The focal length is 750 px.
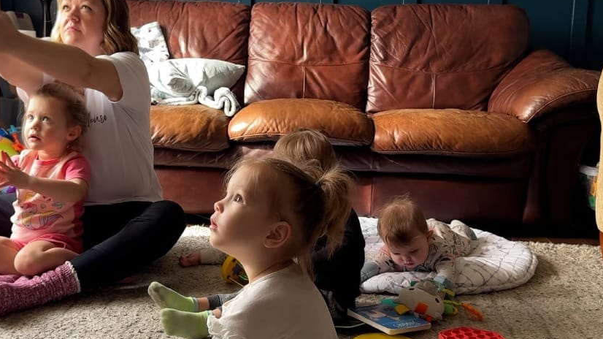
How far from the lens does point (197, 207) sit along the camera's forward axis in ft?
9.83

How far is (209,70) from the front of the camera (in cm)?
340

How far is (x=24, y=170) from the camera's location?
209 centimetres

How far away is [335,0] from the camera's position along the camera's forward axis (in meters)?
4.05

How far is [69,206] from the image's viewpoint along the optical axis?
6.65 ft

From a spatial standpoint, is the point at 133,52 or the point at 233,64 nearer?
the point at 133,52

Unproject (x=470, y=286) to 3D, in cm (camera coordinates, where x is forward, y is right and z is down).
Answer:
(223, 49, 34)

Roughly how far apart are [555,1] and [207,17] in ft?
5.98

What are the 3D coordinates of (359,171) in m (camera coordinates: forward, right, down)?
(3.01, 0.23, 0.01)

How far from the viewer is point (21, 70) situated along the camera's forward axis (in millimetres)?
1987

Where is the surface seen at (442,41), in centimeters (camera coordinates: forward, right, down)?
(362, 67, -61)

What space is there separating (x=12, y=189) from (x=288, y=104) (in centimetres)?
124

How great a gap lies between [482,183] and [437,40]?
92 centimetres

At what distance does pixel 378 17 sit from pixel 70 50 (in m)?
2.32

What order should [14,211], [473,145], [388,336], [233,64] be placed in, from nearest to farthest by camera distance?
[388,336]
[14,211]
[473,145]
[233,64]

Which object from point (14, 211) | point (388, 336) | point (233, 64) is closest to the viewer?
point (388, 336)

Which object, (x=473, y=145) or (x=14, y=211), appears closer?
(x=14, y=211)

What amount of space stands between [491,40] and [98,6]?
2187mm

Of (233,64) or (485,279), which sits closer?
(485,279)

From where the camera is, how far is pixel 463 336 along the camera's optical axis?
6.04 ft

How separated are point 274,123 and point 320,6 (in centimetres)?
105

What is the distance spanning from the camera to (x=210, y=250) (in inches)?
95.6

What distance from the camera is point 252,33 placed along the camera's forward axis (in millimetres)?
3685
